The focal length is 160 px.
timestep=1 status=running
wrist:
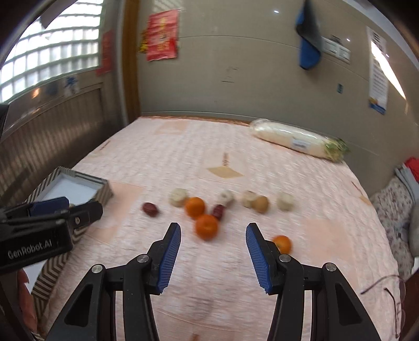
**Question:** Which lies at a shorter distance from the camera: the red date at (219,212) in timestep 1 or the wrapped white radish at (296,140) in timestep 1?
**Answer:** The red date

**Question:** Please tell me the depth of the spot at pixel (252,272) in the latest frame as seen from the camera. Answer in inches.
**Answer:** About 7.0 in

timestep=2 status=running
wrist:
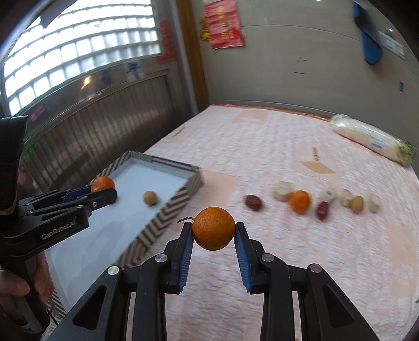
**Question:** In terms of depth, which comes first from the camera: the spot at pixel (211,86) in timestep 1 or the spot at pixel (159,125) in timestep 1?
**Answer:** The spot at pixel (159,125) in timestep 1

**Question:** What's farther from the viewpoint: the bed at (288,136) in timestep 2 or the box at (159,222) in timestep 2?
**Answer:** The bed

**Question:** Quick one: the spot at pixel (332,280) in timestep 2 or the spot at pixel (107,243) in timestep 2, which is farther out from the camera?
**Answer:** The spot at pixel (107,243) in timestep 2

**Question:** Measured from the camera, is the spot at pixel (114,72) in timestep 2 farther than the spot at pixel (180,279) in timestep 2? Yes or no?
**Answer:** Yes

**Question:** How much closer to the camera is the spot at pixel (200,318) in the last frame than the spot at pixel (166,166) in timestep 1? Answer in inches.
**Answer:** 8.6 in

